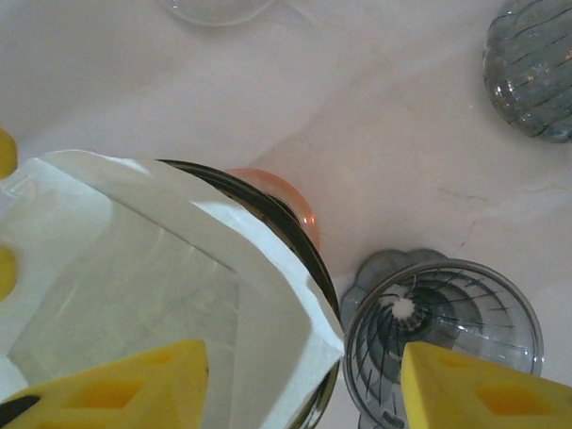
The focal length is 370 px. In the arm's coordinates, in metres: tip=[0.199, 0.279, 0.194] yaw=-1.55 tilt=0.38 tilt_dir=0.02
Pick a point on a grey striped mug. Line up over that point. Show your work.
Grey striped mug: pixel (547, 66)
Spot straight below the gripper: (303, 251)
Offset right in the image ≈ 0.137 m
Offset up in the image ≈ 0.115 m
Image right, in the arm's axes = (cos(yaw), sin(yaw)) = (cos(-1.55), sin(-1.55)) = (0.021, -1.000)
Image up, in the arm's axes = (-sin(yaw), cos(yaw)) = (1.000, 0.021)
Move = offset right · image right + offset up · image up = 0.137 · (0.021, -1.000) + 0.115 · (1.000, 0.021) = (0.118, -0.135) m
New position = tip + move = (0.199, 0.279) + (0.118, -0.135) = (0.317, 0.144) m
Distance to move = √(0.118² + (-0.135)²) = 0.179 m
Lined up before moving (within 0.02 m)? 0.179 ≥ 0.02, so no
